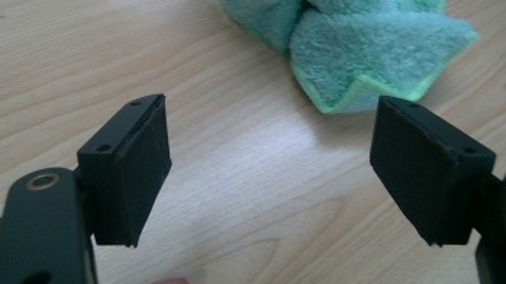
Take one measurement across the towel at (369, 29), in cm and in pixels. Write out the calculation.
Real size ≈ 12.7 cm
Edges: (245, 29), (473, 29)
Apparent size = 473 − 245 = 228 px
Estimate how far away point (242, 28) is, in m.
0.21
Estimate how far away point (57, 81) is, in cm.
18.3
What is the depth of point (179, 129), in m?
0.17
